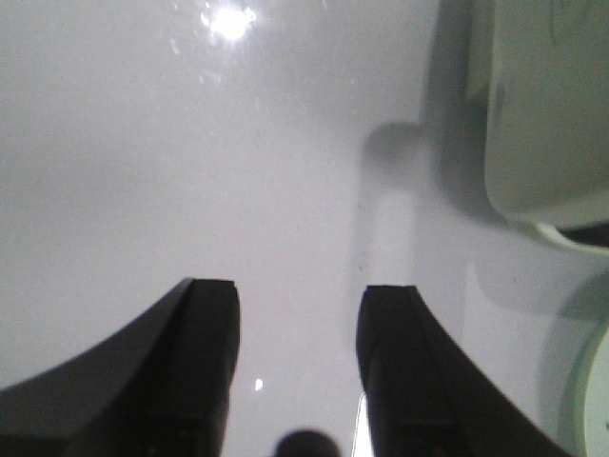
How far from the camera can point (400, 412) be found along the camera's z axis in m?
0.076

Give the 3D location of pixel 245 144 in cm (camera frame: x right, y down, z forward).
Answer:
(-3.9, -4.1, 30.4)

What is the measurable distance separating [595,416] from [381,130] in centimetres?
24.2

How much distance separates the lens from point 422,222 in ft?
1.049

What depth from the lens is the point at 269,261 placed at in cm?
29.6

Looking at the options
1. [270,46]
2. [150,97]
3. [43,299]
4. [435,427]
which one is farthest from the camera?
[270,46]

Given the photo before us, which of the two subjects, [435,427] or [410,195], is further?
[410,195]

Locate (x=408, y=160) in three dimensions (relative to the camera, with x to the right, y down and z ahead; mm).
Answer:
(72, -32, 324)

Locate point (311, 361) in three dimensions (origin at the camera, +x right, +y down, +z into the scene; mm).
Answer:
(4, 97, 294)

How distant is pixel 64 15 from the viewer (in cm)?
29.4

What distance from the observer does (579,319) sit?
33.0cm

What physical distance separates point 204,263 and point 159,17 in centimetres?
16.2

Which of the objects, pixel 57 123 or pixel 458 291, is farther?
pixel 458 291

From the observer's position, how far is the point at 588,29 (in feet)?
0.558

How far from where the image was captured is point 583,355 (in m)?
0.326

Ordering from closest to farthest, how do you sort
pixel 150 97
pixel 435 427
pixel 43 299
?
pixel 435 427
pixel 43 299
pixel 150 97

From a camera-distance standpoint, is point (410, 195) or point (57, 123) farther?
point (410, 195)

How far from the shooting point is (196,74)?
30.5 cm

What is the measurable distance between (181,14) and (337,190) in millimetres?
155

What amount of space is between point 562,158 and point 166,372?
0.159 m

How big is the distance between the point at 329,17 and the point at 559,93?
18.9cm

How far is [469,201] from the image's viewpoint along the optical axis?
0.329m

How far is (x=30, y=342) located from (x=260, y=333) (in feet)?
0.424
